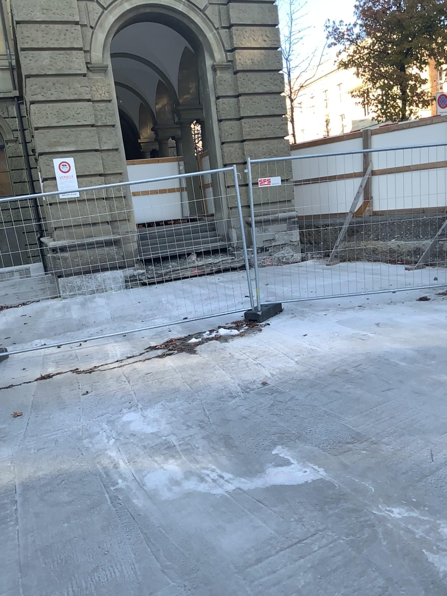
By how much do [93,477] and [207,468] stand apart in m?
0.71

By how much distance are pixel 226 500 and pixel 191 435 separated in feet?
2.80

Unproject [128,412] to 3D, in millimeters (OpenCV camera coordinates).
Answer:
(-756, 967, 3963)

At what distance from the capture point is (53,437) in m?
3.68

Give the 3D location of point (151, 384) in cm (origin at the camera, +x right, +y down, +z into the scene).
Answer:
(-66, 85, 455)

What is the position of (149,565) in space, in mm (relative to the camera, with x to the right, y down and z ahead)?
(-327, 1222, 2203)

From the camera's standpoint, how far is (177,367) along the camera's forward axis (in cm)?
493

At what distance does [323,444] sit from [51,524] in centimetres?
160

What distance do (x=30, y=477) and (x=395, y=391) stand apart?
8.44 feet

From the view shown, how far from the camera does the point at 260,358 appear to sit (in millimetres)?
4770

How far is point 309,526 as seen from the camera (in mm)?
2307

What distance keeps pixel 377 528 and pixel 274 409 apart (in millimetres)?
1453

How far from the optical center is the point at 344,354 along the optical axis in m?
4.53

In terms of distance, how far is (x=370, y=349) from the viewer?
4559 mm

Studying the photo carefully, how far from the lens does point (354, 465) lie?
108 inches

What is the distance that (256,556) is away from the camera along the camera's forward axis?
2.17m

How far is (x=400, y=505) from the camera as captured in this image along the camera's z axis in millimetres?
2352
